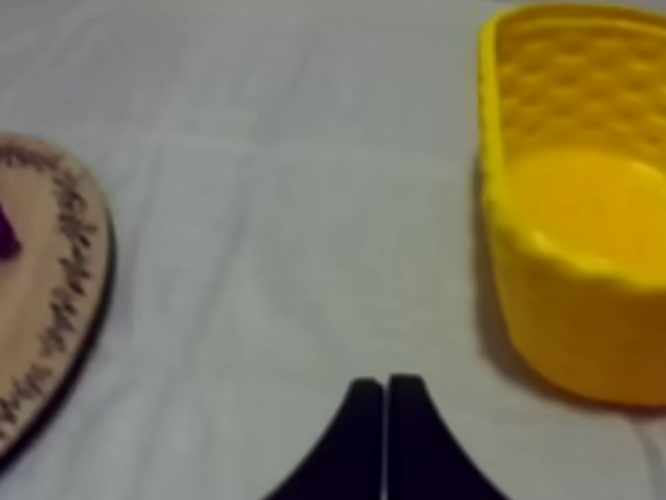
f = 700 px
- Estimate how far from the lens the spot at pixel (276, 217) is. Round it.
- 41 centimeters
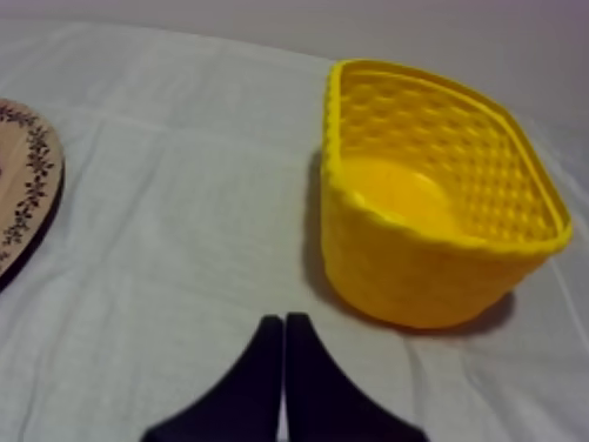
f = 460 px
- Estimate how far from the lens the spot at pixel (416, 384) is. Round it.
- 29 centimeters
